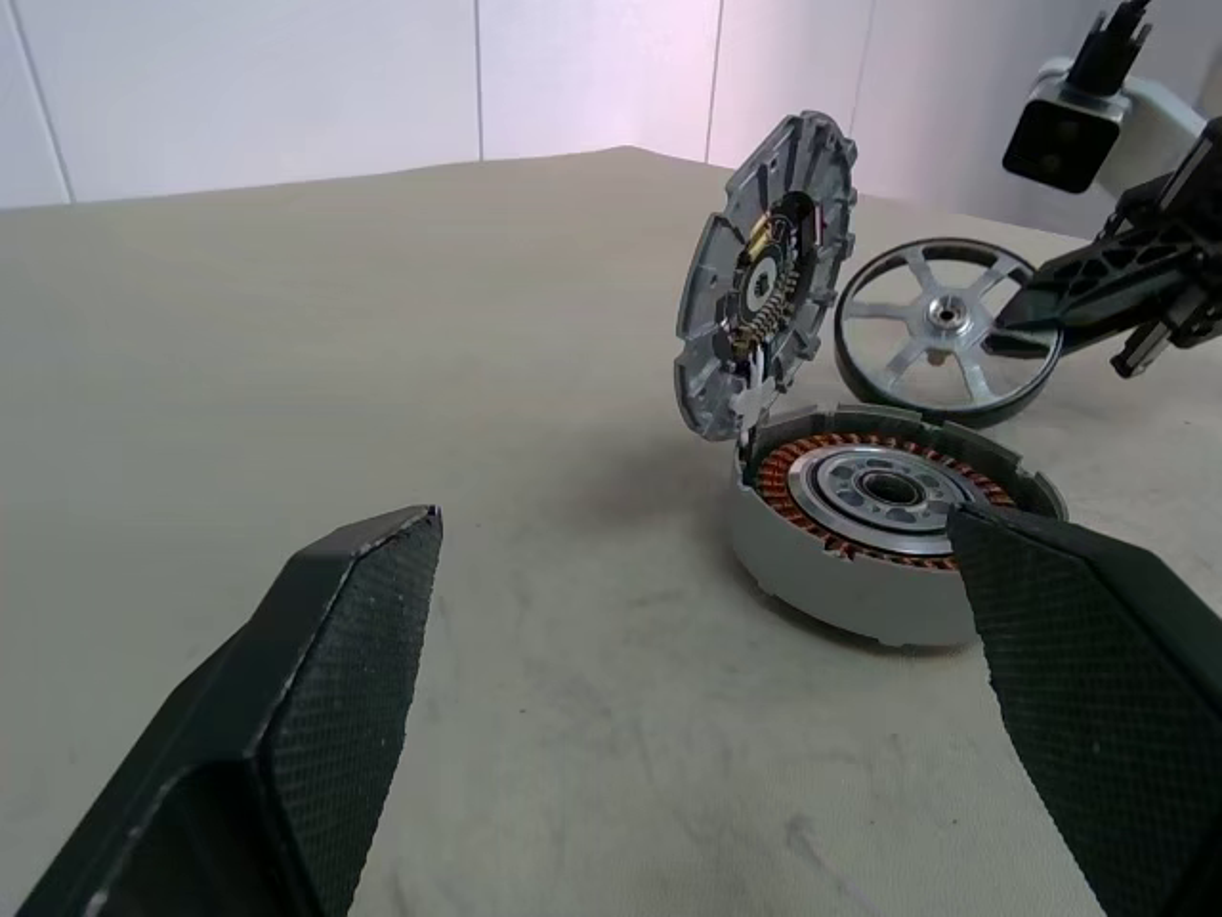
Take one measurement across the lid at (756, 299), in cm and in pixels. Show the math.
Real size ≈ 9.0 cm
Opposite edges: (709, 437), (820, 114)
Apparent size = sqrt((820 - 709)^2 + (437 - 114)^2) = 342 px
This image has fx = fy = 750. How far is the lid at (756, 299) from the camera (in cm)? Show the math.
Depth = focal length * real size / apparent size = 750 * 9.0 / 342 = 19.7 cm
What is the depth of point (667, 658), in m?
0.20
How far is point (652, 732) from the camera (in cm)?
17.6
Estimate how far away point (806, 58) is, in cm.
92.5
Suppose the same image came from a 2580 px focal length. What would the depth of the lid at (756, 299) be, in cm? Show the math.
Depth = focal length * real size / apparent size = 2580 * 9.0 / 342 = 67.9 cm
